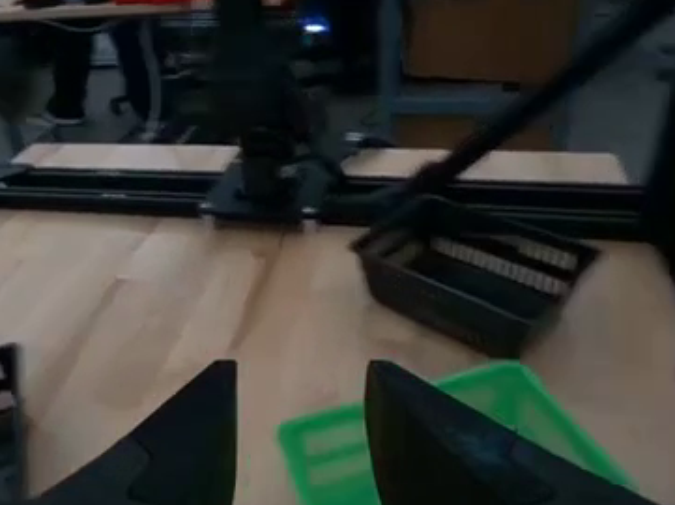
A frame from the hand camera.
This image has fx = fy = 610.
Question: Need depth of the green basket @ (352, 504) from the camera. Reply in plain English.
Answer: It's 358 millimetres away.

Question: how much do we translate the arm in the plane at right angles to the fingers to target the green basket @ (352, 504)
Reply in plain English.
Answer: About 47 millimetres to the right and 186 millimetres down.

